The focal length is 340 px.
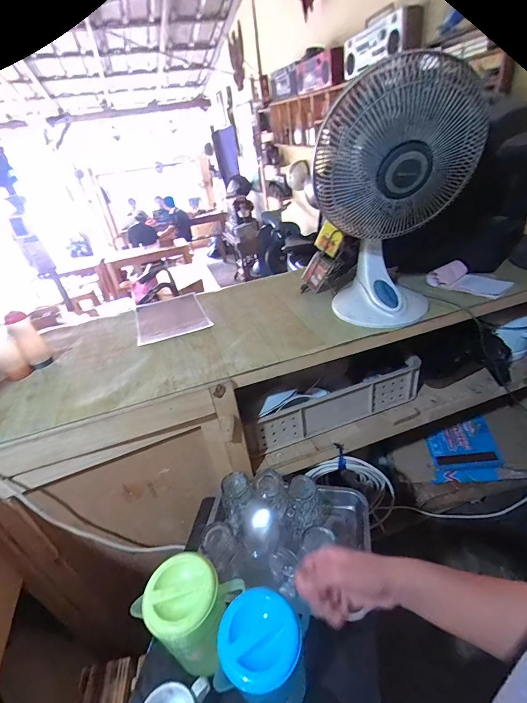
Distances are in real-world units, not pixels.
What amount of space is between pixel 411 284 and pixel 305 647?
0.94 metres

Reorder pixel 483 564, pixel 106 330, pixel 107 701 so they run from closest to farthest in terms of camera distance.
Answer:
pixel 107 701, pixel 106 330, pixel 483 564

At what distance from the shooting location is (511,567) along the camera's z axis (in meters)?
1.31

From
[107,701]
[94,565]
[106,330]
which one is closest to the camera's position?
[107,701]

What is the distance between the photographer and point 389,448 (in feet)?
4.85

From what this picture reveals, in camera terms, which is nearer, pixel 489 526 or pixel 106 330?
pixel 106 330

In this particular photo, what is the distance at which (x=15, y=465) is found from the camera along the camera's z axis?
699mm

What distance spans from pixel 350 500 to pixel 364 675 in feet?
1.00

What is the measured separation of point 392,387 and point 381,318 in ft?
1.00

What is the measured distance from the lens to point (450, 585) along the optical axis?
14.80 inches

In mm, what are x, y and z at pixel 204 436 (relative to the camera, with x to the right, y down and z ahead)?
(-152, 217, 864)

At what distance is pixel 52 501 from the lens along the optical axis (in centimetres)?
79.2

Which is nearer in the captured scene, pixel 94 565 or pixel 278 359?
pixel 278 359

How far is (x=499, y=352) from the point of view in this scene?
1.11m

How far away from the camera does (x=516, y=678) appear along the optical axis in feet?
0.77

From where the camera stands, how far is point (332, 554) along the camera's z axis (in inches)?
15.74

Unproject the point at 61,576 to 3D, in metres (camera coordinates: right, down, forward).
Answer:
(-0.520, 0.580, 0.867)

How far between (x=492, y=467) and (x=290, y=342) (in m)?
1.16

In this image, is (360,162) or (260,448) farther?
(260,448)

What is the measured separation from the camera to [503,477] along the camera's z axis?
4.612 feet

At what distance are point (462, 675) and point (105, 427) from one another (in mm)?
770

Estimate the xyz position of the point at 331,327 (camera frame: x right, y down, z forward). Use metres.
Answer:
(0.182, -0.064, 0.896)

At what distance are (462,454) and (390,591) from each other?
50.32 inches
